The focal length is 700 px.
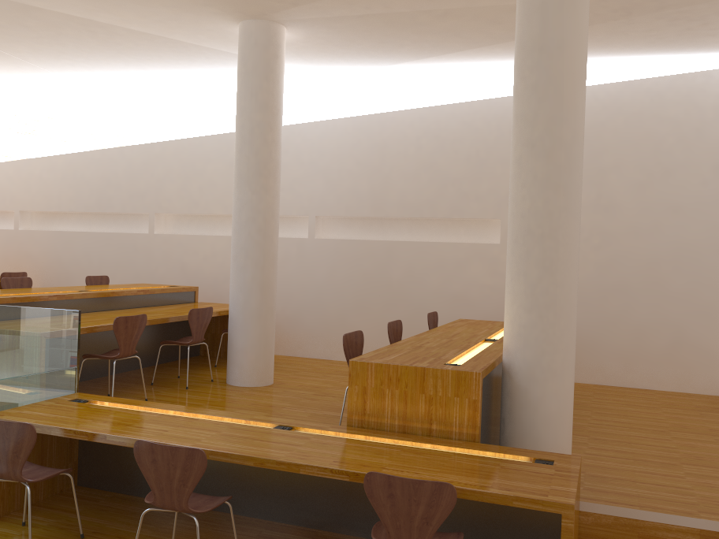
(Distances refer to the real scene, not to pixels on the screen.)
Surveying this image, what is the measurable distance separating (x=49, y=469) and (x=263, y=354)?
2.66 meters

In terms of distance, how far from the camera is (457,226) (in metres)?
7.71

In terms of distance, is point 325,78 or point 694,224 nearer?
point 694,224

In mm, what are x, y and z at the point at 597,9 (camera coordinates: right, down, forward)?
(1862, -2029, 5448)

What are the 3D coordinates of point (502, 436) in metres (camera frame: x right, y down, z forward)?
(0.87, 1.01, 4.25)

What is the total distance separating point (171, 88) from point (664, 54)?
18.8 feet

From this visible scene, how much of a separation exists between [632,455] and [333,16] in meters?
4.16

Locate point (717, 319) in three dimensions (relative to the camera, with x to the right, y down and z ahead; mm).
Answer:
(3400, 474, 6659)

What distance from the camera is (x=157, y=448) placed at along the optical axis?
318cm

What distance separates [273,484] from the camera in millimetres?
4118

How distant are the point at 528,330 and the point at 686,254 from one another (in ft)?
11.3

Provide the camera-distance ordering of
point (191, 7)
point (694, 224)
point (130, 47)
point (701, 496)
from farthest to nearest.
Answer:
1. point (130, 47)
2. point (694, 224)
3. point (191, 7)
4. point (701, 496)

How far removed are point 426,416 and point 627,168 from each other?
422cm

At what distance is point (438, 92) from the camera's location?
7.67 m

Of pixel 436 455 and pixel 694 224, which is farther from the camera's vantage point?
pixel 694 224

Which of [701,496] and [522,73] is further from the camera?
[522,73]

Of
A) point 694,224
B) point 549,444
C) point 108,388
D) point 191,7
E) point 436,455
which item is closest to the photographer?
point 436,455

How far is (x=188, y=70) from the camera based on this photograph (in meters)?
8.05

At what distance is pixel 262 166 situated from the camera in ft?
20.3

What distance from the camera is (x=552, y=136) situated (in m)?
4.04

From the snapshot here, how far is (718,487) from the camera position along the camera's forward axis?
153 inches

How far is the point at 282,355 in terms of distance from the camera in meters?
8.17

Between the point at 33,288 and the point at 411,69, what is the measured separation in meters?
4.41
